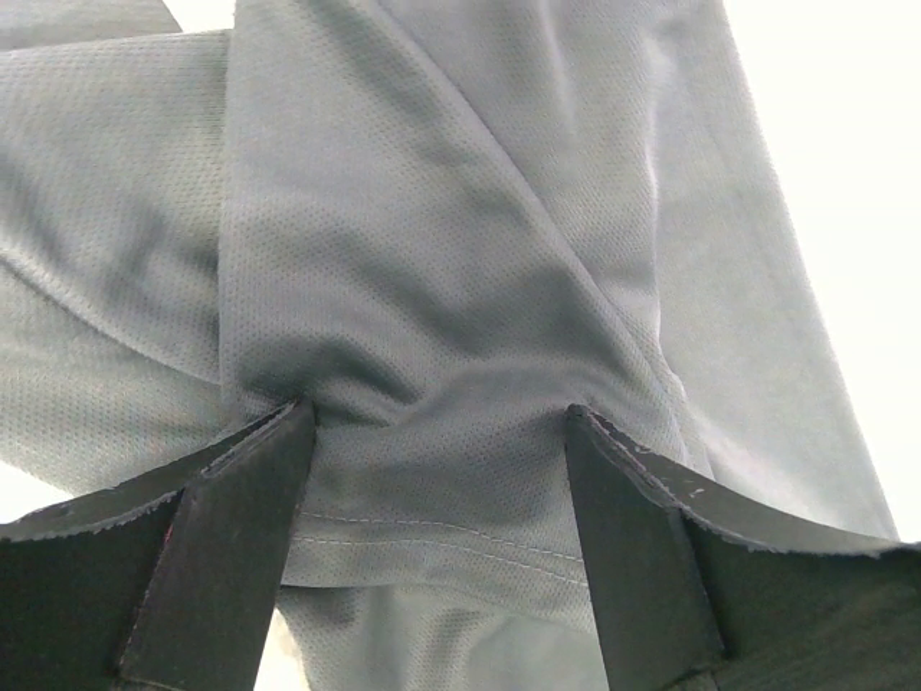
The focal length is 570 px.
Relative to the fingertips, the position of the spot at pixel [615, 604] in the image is lower.
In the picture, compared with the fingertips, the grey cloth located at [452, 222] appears higher.
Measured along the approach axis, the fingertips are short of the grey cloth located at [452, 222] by 0.04 meters.
